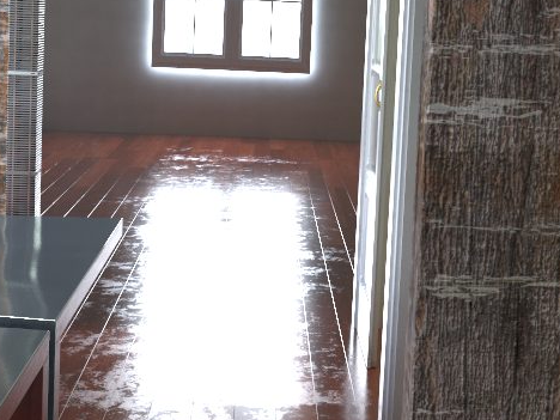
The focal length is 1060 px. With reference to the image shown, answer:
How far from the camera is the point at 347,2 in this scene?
10.7 meters

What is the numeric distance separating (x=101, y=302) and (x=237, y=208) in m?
2.33

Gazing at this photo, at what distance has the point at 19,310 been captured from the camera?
2654 mm

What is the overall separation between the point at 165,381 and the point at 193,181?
4.30m

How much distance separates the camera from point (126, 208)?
718 centimetres

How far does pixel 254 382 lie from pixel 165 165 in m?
5.06

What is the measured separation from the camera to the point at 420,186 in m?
1.15

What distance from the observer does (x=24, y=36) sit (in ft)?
14.0

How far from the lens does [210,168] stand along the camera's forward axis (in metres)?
8.94

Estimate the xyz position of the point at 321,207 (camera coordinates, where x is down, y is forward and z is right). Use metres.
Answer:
(-0.02, 7.43, 0.29)

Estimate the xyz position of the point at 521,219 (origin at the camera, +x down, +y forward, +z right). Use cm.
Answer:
(1, 114, 26)

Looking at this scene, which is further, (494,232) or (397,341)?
(397,341)

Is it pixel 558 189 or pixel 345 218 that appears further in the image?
pixel 345 218

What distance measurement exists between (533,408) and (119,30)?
9942mm

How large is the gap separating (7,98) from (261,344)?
4.66ft

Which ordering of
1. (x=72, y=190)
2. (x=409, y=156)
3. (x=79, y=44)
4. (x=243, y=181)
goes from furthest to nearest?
1. (x=79, y=44)
2. (x=243, y=181)
3. (x=72, y=190)
4. (x=409, y=156)

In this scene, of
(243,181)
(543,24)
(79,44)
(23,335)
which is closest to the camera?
(543,24)

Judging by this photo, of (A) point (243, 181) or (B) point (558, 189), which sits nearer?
(B) point (558, 189)

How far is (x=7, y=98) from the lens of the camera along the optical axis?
14.0 ft

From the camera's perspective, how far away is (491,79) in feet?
3.64

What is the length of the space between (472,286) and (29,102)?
3381 millimetres

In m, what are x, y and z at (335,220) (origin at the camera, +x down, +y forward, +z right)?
(0.07, 7.01, 0.37)

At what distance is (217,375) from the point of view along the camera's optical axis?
13.6 ft
